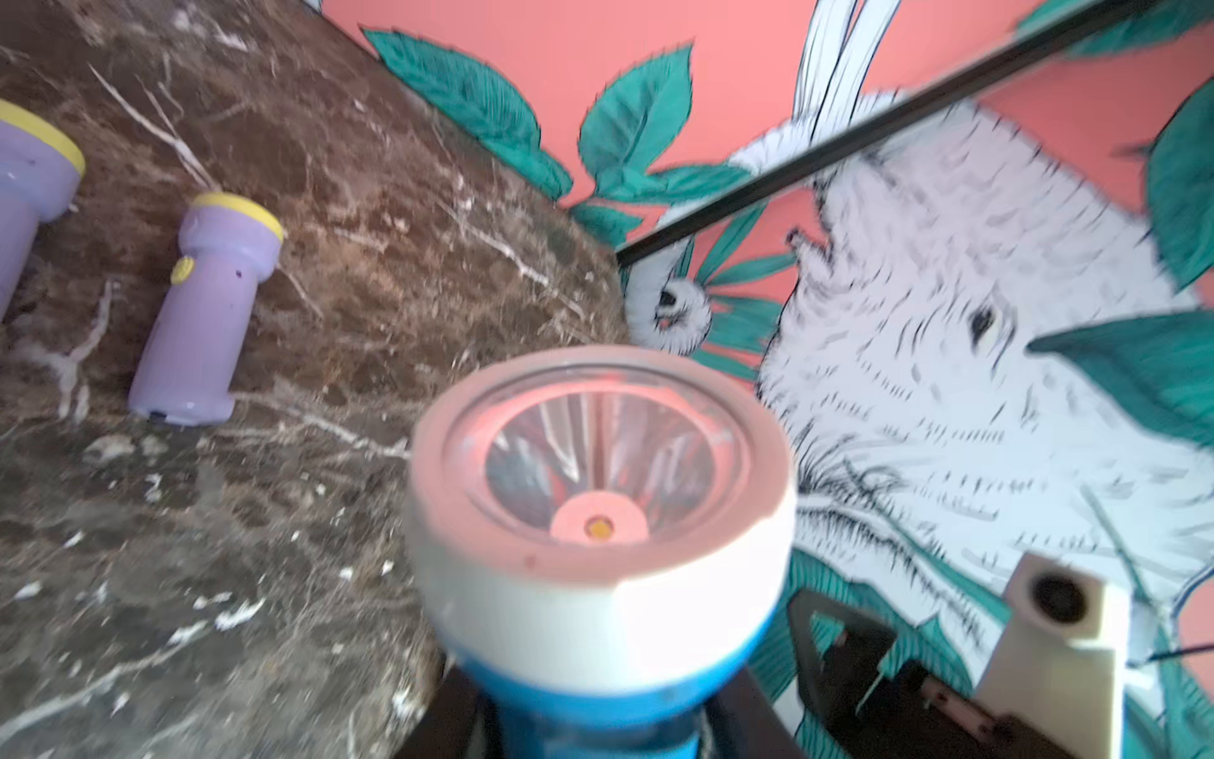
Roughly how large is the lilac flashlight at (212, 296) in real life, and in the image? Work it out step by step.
Physical size ≈ 12.4 cm
Endpoints: (174, 424), (242, 197)
Size in pixels = √((242 - 174)² + (424 - 197)²) = 237 px
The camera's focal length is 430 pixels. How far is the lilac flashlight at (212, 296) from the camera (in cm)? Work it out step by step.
Depth = focal length × physical size / size in pixels = 430 × 12.4 / 237 = 22.5 cm
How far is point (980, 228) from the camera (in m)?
0.587
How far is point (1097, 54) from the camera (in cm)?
55.3
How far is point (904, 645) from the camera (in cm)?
55.3
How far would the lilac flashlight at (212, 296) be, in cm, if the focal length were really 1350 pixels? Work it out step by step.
Depth = focal length × physical size / size in pixels = 1350 × 12.4 / 237 = 70.6 cm
